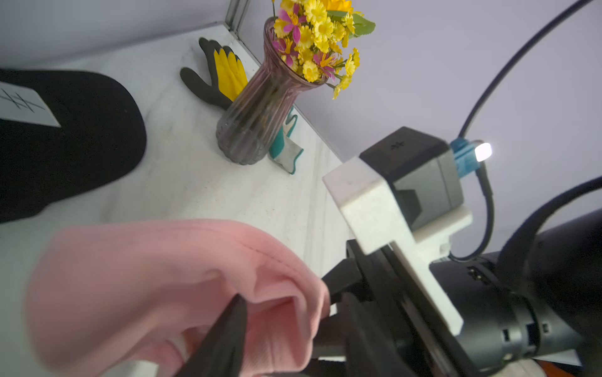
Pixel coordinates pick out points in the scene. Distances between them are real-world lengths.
<question>How far apart, point to point, are pixel column 515, row 96 and pixel column 223, row 109?</question>
<answer>56.7cm</answer>
<question>Which has the larger depth value, pixel column 447, row 60 or pixel column 421, row 210?</question>
<answer>pixel column 447, row 60</answer>
<question>Tell me the distance from the camera to pixel column 442, row 301.</question>
<answer>10.7cm</answer>
<question>What's the z-distance of pixel column 283, row 23 from the camera?</question>
<answer>23.2cm</answer>
<question>Compute the norm of the vector from pixel column 447, row 60 to pixel column 192, row 43.</question>
<answer>52.2cm</answer>
<question>how far away is pixel column 515, row 96 from the camera in this shot</question>
<answer>40.2cm</answer>
<question>Based on this photo, what's the distance between pixel column 442, row 301 and pixel column 283, row 23?</question>
<answer>26.9cm</answer>
